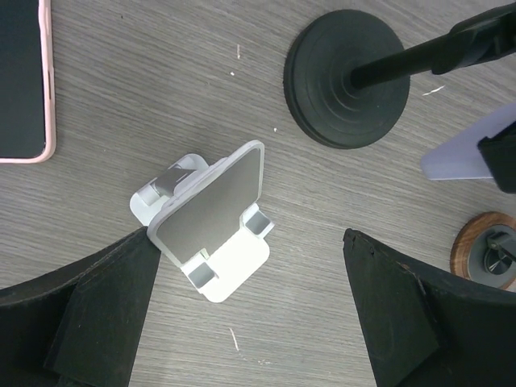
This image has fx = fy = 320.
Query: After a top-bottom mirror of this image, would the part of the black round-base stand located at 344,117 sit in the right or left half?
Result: right
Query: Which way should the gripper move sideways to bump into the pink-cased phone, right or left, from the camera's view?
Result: left
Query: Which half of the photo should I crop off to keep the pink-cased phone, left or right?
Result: right
